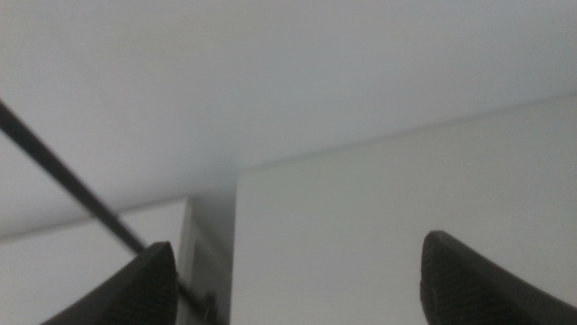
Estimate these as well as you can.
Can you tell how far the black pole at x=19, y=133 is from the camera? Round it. Approx. 39 centimetres.
